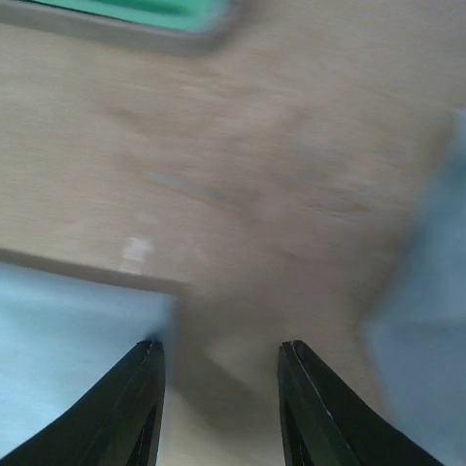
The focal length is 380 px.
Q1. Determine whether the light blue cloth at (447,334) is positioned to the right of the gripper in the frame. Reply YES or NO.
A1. YES

